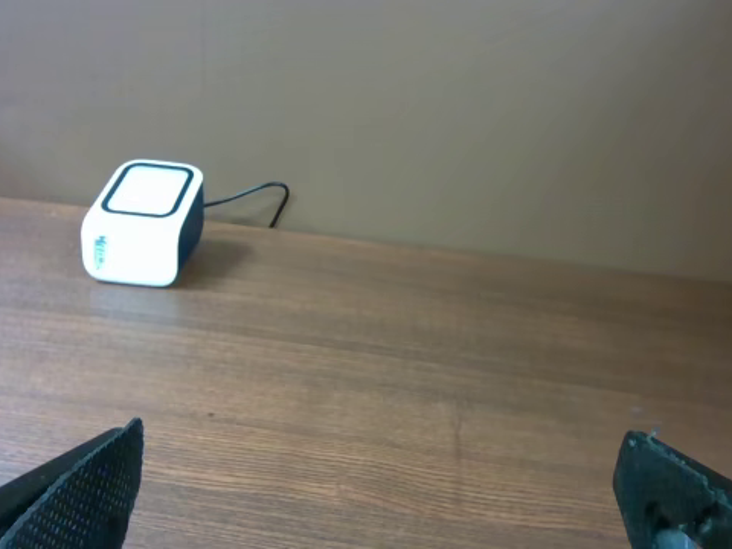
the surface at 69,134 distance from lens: 60.1cm
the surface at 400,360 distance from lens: 41.7cm
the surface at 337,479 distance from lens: 30.6cm
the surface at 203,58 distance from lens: 55.2cm
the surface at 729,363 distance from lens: 46.5cm
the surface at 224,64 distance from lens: 55.4cm
